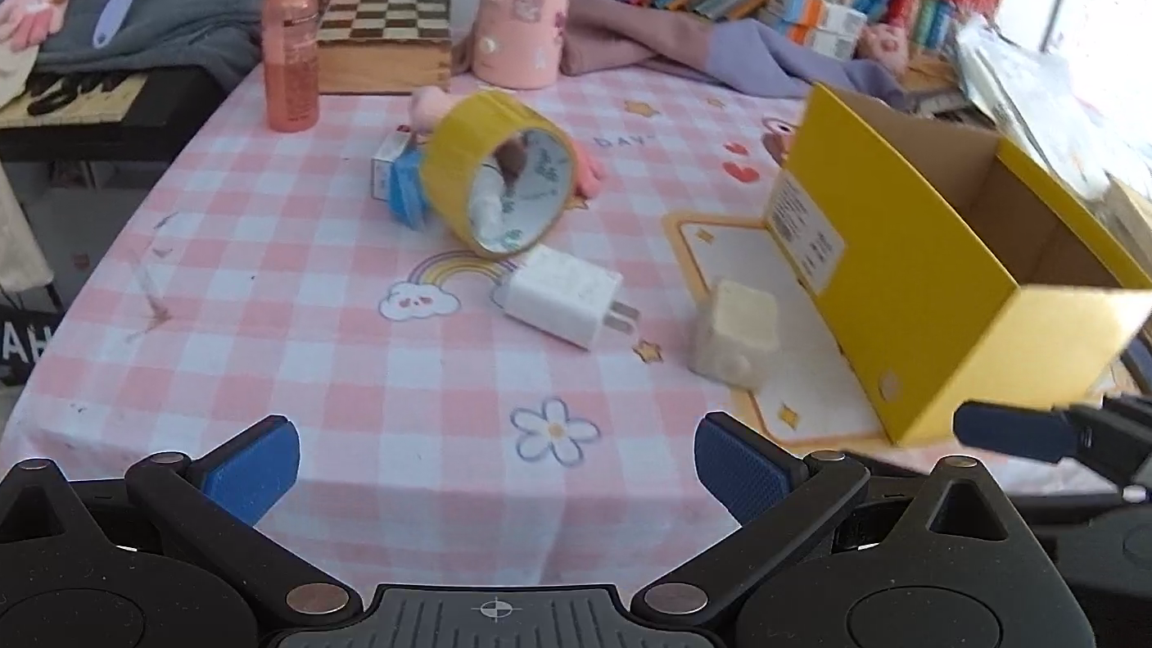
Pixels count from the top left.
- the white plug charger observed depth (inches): 12.0
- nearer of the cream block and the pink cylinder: cream block
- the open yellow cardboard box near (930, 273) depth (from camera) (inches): 10.2
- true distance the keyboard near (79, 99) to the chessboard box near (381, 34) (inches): 11.6
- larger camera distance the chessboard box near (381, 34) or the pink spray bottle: chessboard box
